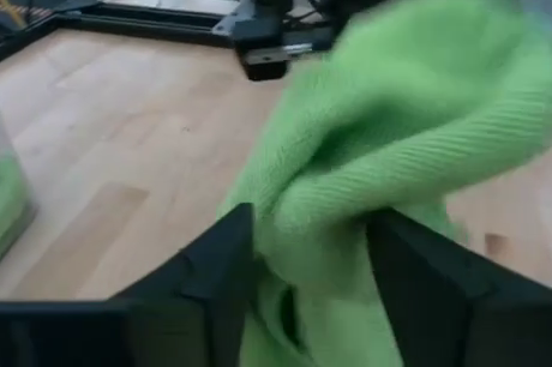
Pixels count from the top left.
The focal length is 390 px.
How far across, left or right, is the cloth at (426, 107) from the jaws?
right by 0.028 m
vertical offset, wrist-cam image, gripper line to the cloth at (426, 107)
up by 0.033 m
